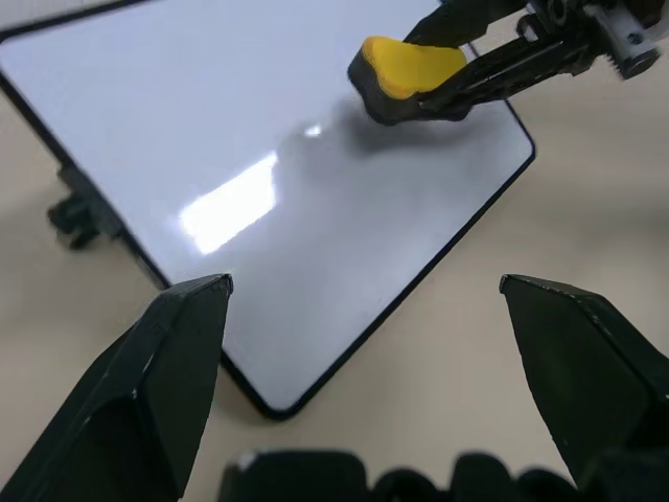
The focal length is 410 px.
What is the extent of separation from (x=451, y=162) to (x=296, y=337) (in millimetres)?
149

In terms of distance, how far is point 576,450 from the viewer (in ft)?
0.24

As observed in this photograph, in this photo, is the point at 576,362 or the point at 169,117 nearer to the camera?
the point at 576,362

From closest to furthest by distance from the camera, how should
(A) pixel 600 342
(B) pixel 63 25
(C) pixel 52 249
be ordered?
1. (A) pixel 600 342
2. (B) pixel 63 25
3. (C) pixel 52 249

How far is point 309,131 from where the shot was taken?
0.21 meters

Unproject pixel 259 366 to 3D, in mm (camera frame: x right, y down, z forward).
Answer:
(-32, 49, 178)

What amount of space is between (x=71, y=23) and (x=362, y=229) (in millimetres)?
158

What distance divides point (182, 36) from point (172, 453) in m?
0.19

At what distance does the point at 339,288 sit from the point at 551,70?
0.14 m

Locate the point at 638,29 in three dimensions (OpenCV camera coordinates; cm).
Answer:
(12.6, -9.3, 16.9)

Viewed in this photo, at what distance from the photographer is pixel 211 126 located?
7.49 inches

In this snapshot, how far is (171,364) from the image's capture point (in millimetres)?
67

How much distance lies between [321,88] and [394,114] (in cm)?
5.7

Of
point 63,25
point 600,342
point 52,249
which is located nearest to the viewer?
point 600,342

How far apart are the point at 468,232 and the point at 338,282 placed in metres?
0.10

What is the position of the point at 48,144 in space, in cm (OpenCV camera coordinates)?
(-11.1, -4.3, 15.9)

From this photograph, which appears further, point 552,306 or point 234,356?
point 234,356

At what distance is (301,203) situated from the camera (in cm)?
20.4

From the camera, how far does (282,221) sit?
0.20 m

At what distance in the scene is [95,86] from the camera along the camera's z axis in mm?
170

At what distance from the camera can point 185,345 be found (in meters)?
0.07

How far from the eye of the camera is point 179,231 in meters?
0.17

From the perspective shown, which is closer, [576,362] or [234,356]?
[576,362]
